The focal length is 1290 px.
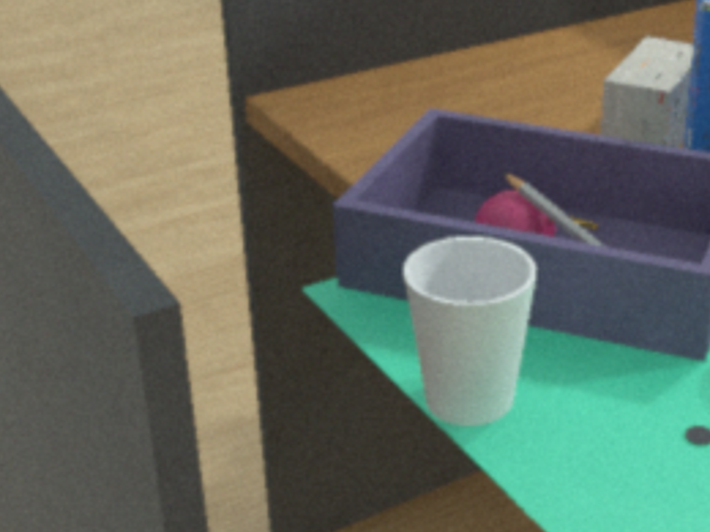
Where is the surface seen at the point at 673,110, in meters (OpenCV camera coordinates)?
(0.302, -0.148, 1.202)

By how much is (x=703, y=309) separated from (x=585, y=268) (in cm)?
9.1

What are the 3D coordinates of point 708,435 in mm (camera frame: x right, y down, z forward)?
(240, 115, 861)

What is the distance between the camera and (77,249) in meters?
0.596

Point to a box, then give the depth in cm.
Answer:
[648, 94], 119.0 cm

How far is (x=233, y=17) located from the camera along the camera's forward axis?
1344mm

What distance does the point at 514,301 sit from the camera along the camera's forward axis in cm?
83.2

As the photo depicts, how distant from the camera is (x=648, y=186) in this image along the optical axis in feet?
3.601

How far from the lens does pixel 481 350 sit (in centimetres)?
84.6

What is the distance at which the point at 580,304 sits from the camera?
960 mm

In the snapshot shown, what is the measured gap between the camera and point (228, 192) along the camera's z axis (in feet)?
8.555

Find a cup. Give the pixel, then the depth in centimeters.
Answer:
[471, 334], 83.7 centimeters

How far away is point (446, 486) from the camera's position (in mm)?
1809
